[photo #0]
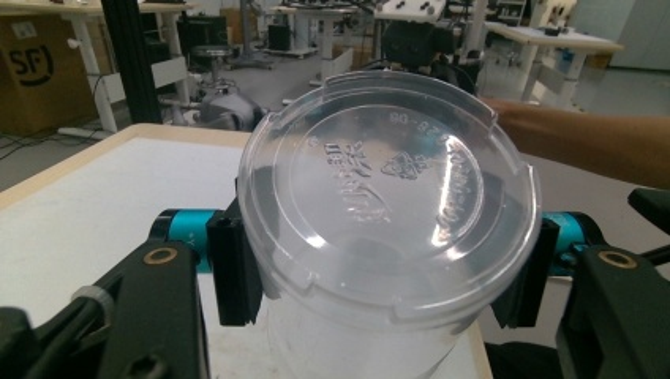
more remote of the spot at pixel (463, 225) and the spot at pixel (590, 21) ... spot at pixel (590, 21)
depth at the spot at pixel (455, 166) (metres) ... 0.08
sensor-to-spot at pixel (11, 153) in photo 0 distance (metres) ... 1.75
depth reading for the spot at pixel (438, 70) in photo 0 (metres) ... 0.28
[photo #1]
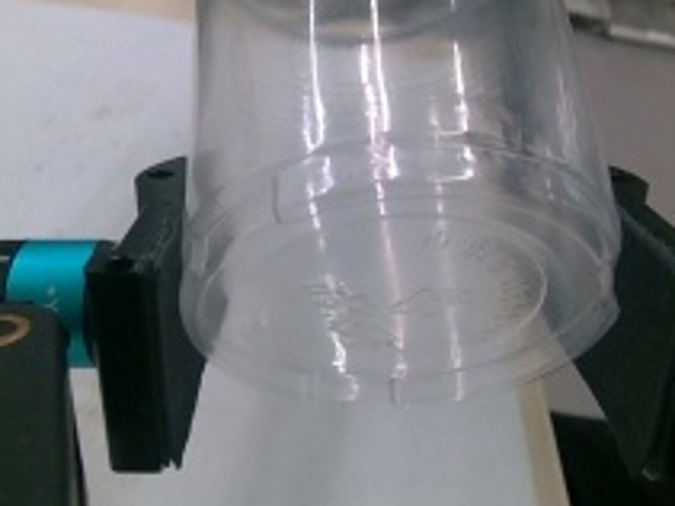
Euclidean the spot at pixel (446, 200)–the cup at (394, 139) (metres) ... 0.01
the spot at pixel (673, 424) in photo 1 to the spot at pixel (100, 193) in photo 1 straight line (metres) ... 0.29
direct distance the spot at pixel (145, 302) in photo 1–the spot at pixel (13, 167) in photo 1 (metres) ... 0.29
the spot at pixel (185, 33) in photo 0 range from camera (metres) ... 3.30
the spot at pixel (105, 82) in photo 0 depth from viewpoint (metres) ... 1.81
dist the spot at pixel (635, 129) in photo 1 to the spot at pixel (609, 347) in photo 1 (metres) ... 1.97
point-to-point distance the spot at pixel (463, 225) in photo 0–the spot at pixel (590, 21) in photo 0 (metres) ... 5.42
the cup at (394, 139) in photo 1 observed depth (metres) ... 0.08
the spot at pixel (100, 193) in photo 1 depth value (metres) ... 0.32
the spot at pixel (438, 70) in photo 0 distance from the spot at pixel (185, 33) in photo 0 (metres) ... 3.67
